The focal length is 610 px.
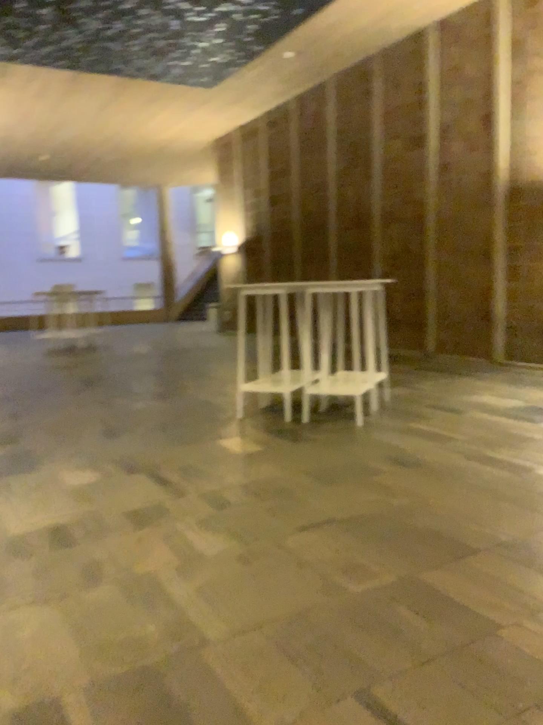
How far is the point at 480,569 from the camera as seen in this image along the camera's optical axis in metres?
2.45

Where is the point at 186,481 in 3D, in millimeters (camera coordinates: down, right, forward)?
(760, -502, 3646)

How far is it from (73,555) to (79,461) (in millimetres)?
1431

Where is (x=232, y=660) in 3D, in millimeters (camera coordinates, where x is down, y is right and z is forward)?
(954, -120, 1903)

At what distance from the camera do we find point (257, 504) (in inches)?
128

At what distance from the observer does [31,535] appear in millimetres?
2930

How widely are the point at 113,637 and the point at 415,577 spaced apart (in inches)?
45.7

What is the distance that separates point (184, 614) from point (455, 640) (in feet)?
3.07

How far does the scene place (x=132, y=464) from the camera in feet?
13.1

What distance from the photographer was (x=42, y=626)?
2129 mm

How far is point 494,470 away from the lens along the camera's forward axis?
3.70 meters

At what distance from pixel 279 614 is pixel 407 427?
112 inches

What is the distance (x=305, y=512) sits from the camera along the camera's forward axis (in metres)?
3.12

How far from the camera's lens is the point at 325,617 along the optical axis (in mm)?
2133

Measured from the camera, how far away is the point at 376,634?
2023 mm

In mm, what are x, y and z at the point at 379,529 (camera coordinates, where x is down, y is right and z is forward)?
(826, 514, 2875)
